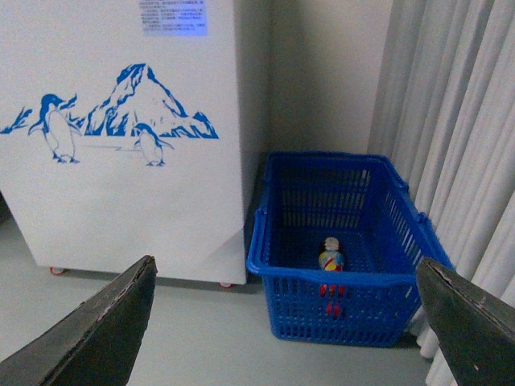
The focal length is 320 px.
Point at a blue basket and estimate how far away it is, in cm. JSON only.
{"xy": [386, 306], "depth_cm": 59.9}
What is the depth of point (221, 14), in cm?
46.4
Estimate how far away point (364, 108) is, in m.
0.931
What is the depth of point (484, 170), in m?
0.448
